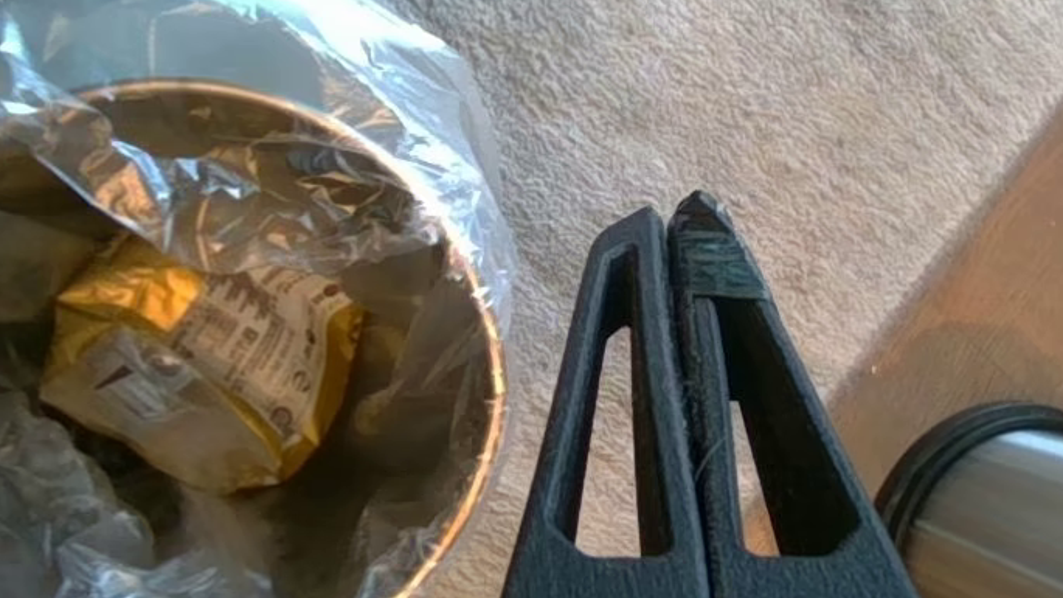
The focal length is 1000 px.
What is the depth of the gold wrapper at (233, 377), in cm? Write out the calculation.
Actual size ≈ 13.5 cm
Edge pixels: (52, 341), (342, 399)
Apparent size = sqrt((342 - 52)^2 + (399 - 341)^2) = 296 px
Depth = focal length * actual size / apparent size = 1000 * 13.5 / 296 = 45.6 cm
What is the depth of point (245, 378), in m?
0.464
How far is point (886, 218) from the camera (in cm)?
69.8
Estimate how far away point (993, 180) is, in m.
0.718
